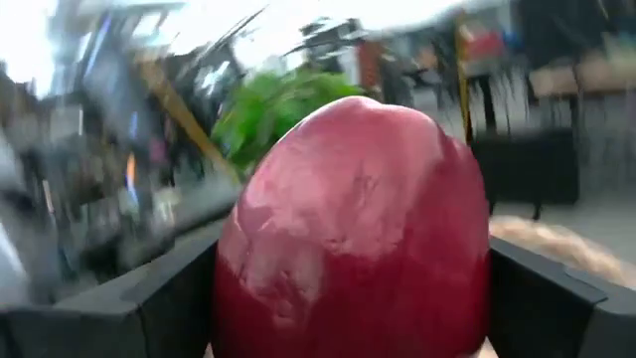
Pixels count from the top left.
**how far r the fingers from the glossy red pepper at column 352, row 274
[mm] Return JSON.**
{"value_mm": 42}

